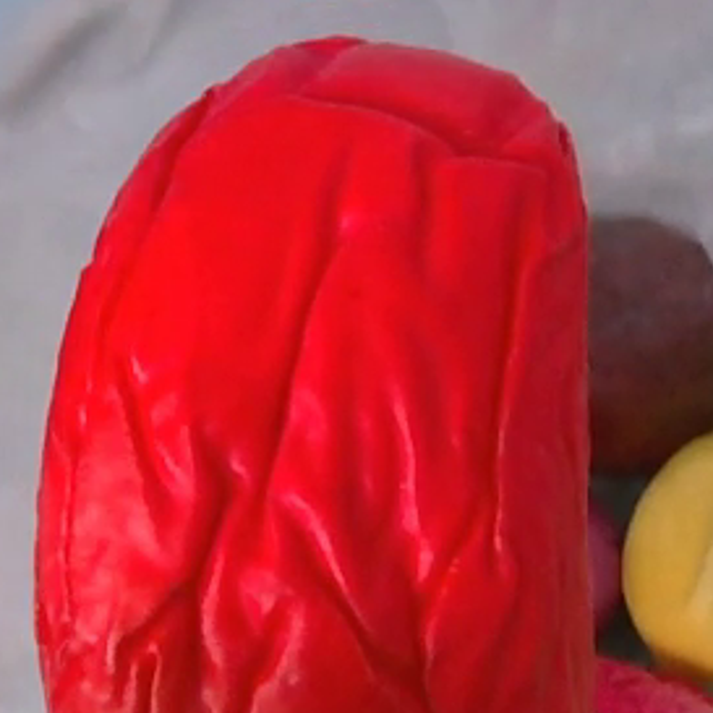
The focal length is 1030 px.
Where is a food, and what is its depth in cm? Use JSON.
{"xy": [319, 620], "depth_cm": 6.7}
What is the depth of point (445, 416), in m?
0.069
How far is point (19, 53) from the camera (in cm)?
55.5
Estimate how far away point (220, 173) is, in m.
0.074
